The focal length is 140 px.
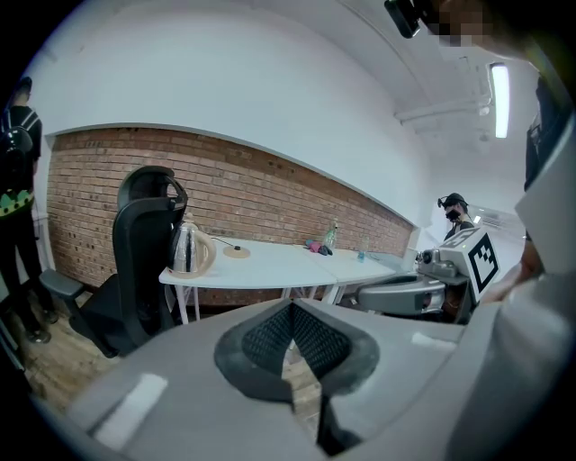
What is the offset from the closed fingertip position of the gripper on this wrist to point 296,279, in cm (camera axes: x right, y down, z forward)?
(1.7, 17.9, 50.7)

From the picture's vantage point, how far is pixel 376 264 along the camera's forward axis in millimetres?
1172

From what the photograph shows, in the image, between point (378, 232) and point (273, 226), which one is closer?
point (273, 226)

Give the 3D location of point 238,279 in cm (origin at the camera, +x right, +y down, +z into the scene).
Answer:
(-21.2, 19.9, 50.9)

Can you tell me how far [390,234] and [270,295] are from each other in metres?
2.135

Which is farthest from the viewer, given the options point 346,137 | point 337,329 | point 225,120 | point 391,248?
point 391,248

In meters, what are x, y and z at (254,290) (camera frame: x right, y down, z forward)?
(-0.344, 0.557, 1.172)

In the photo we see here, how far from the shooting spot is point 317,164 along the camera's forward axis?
1.025 m

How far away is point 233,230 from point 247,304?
74.2 centimetres

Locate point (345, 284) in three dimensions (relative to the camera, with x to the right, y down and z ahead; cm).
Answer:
(32.9, 33.4, 76.3)

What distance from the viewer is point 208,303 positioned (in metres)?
1.011

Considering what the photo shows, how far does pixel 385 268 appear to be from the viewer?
108.9 centimetres

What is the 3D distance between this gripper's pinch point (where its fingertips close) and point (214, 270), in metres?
0.535

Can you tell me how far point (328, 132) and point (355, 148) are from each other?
0.349 metres

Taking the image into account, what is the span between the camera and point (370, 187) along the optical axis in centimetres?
136.3

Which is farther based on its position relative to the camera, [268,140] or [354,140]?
[354,140]

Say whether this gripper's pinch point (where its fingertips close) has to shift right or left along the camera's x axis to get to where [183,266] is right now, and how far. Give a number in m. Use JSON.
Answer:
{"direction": "left", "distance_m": 0.392}

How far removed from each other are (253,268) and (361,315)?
613 millimetres

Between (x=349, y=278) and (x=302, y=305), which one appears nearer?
(x=302, y=305)

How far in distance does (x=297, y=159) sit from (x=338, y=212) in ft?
2.379

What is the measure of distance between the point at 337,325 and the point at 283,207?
109.1 cm

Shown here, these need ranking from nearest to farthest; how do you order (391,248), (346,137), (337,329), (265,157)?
1. (337,329)
2. (265,157)
3. (346,137)
4. (391,248)

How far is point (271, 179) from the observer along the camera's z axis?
102.8 centimetres

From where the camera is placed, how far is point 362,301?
0.145 meters

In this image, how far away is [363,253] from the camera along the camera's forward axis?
1.109 meters

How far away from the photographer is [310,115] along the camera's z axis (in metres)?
0.901

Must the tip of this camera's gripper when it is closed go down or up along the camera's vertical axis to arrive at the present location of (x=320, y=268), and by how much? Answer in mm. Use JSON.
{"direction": "down", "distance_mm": 186}
